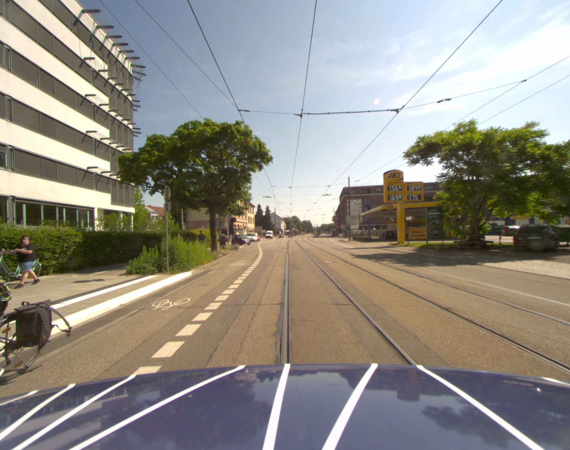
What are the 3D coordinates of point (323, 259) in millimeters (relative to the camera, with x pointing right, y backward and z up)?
(2325, -15456, -2081)

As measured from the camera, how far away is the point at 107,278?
9.78 metres

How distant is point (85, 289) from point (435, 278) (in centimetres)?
1130

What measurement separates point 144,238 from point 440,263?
16.9m

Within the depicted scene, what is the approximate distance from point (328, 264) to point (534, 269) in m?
8.40

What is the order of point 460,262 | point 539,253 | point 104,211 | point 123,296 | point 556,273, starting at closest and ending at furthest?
1. point 123,296
2. point 556,273
3. point 460,262
4. point 539,253
5. point 104,211

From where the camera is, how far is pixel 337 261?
14.2 metres

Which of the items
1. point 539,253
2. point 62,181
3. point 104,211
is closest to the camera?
point 539,253

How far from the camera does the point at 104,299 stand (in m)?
6.52

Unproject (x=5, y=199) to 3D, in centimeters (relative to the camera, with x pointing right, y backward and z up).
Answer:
(-1687, -1585, 150)

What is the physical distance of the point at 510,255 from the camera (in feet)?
48.0

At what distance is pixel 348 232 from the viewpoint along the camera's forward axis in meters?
74.3

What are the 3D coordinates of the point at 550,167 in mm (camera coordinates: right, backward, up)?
(14805, -14308, 3188)

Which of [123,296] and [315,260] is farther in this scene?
[315,260]

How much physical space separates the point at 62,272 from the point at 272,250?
16.0 metres

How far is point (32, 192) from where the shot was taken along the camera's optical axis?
17.5 metres

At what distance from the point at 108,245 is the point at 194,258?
16.1ft

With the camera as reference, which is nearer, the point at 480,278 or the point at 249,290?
the point at 249,290

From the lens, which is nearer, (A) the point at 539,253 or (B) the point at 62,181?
(A) the point at 539,253

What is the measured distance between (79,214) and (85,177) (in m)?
3.19

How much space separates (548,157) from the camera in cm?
1466

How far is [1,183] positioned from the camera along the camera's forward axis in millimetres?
15626

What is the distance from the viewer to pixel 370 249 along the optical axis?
24.1 metres
